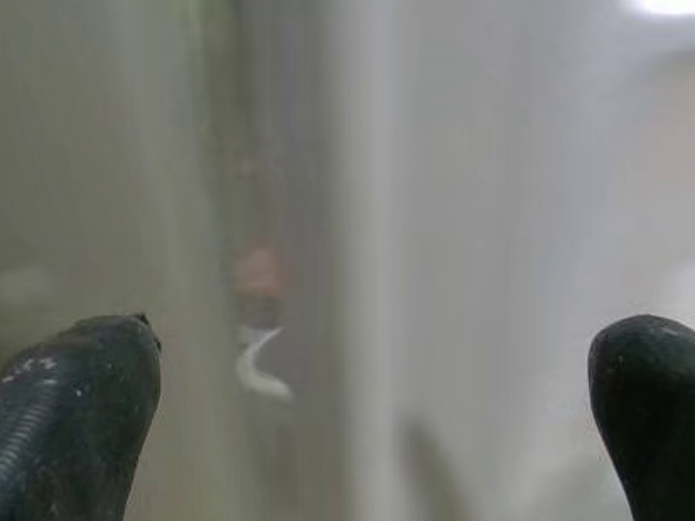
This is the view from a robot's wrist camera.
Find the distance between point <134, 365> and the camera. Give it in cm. Close to 8.8 cm.
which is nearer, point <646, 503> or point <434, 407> Should be point <646, 503>.
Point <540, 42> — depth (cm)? It's 17.8 cm away.
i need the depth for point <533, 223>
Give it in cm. 20.0 cm.
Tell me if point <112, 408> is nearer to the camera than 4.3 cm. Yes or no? No
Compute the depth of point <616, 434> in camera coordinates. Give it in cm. Estimated at 9.4 cm.
